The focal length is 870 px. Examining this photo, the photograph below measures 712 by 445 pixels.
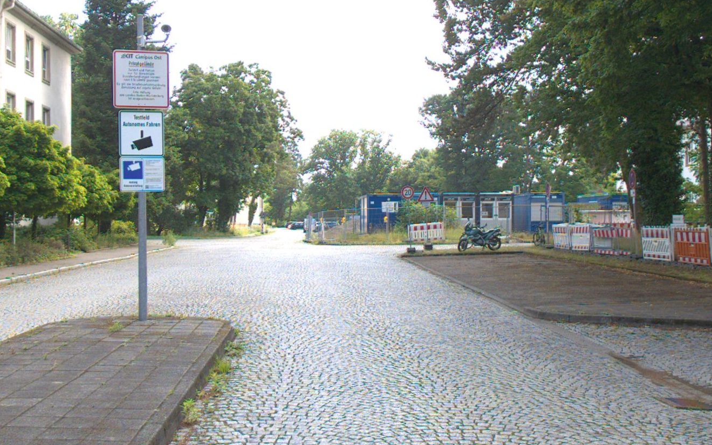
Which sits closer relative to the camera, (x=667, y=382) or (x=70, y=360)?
(x=70, y=360)

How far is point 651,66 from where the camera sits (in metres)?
24.6

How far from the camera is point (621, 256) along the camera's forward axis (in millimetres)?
30985

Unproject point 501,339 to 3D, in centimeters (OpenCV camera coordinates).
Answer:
(204, 157, 1233)

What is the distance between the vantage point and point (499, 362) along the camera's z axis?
33.7ft

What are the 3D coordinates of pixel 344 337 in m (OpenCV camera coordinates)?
(-0.15, 1.50, 11.93)

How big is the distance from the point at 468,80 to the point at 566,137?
5.08m

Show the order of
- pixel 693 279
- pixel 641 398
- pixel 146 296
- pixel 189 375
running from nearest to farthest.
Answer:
pixel 189 375 → pixel 641 398 → pixel 146 296 → pixel 693 279

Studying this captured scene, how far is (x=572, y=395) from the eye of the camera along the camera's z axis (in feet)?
27.4

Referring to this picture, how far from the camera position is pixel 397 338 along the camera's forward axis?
12.0 metres

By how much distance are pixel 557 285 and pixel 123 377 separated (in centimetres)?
1555

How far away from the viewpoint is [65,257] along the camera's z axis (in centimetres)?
3493

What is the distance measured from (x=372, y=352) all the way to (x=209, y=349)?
93.2 inches

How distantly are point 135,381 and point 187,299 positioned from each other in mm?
9270

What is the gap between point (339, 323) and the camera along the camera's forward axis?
1349 centimetres

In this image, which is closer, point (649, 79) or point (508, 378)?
point (508, 378)

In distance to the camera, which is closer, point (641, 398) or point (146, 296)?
point (641, 398)

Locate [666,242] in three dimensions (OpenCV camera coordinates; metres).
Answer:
(9.53, 0.60, 27.19)

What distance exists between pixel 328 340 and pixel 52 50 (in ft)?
147

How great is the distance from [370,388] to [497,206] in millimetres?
50872

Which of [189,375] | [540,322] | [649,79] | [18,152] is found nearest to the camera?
[189,375]

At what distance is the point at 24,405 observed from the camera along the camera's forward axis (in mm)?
6398

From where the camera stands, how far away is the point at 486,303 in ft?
58.4
